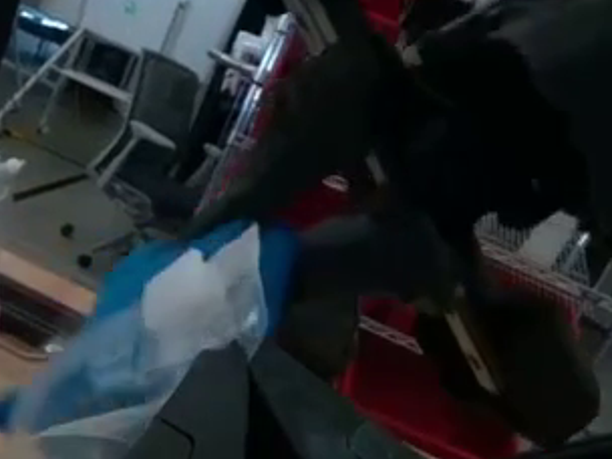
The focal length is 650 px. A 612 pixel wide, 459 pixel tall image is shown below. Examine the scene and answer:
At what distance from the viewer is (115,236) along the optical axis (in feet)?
11.518

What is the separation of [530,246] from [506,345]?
2102 mm

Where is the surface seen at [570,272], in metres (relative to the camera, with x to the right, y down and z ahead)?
(0.799, 0.137, 2.190)

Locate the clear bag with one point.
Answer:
[190,304]

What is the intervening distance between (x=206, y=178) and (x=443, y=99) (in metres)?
2.919

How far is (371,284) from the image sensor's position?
0.640 feet

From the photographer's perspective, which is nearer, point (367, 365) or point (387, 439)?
point (387, 439)

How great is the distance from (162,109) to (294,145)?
2.983m

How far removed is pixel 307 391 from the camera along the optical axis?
0.271 feet

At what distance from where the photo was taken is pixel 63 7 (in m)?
4.621

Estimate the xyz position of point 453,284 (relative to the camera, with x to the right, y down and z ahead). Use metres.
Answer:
(0.041, 0.016, 0.198)

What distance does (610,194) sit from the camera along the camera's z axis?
0.504 ft

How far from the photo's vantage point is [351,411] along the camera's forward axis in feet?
0.254

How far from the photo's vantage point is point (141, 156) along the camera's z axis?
301.2 centimetres

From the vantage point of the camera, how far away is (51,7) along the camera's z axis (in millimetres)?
4625

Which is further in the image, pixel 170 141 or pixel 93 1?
pixel 93 1

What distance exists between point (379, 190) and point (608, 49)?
76 millimetres

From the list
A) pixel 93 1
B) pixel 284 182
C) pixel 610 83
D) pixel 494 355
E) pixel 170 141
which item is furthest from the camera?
pixel 93 1
